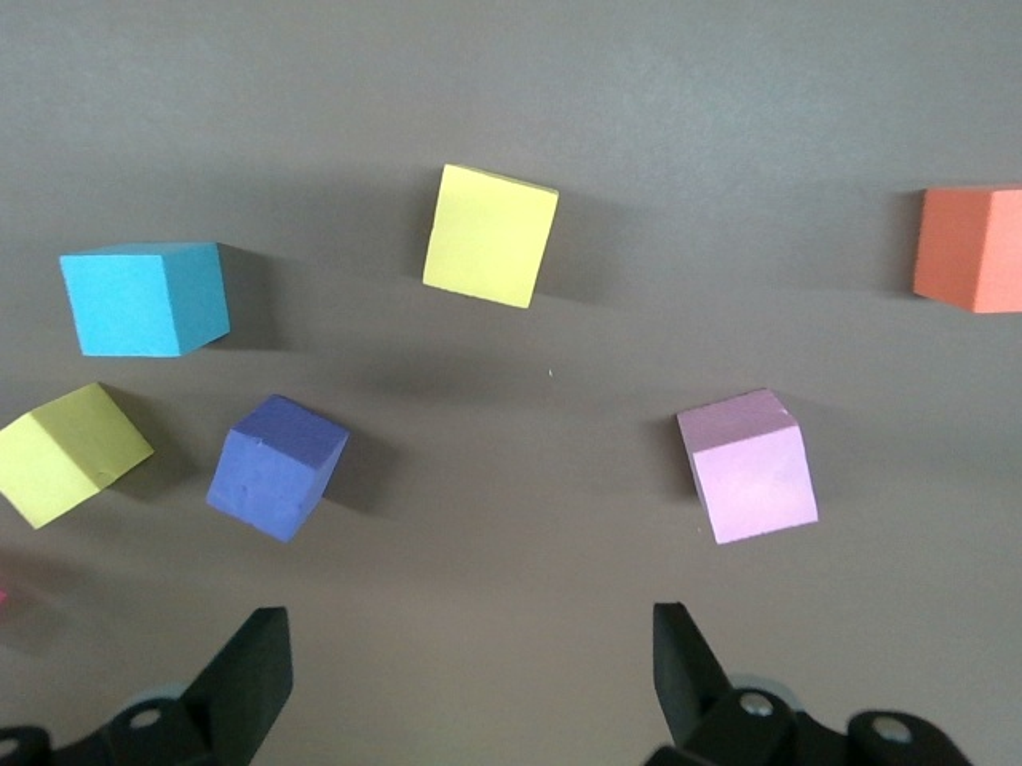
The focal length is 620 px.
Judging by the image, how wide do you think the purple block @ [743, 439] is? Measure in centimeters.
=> 6
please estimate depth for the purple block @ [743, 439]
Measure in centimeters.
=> 34
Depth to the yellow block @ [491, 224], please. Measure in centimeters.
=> 31
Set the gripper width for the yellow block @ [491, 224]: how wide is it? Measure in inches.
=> 2
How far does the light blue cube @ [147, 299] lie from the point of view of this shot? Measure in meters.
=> 0.34
